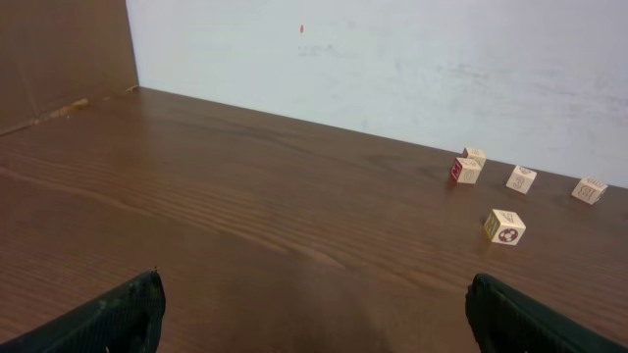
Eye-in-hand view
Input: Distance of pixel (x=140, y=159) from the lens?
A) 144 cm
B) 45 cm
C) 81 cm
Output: B
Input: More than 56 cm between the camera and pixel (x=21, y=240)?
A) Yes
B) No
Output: B
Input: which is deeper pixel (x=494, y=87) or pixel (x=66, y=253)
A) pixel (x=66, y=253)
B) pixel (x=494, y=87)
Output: B
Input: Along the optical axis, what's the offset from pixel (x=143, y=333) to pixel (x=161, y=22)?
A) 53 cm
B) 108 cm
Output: A
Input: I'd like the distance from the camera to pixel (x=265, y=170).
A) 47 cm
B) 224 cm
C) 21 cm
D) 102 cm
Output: A
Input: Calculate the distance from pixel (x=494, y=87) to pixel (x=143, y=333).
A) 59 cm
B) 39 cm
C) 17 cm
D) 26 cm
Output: A
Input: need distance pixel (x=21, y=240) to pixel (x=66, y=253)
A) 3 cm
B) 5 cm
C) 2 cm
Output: B
